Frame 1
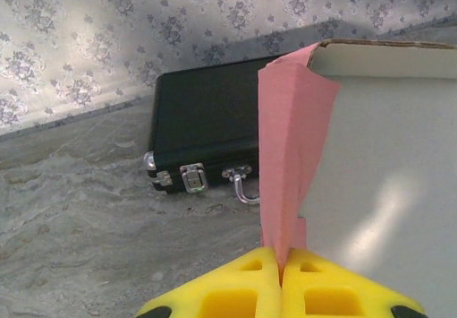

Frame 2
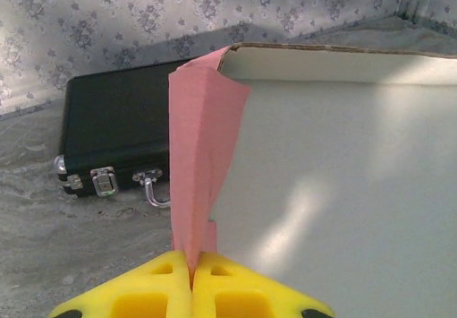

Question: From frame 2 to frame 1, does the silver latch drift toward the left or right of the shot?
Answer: right

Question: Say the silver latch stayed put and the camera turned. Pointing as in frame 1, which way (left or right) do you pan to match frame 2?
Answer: right

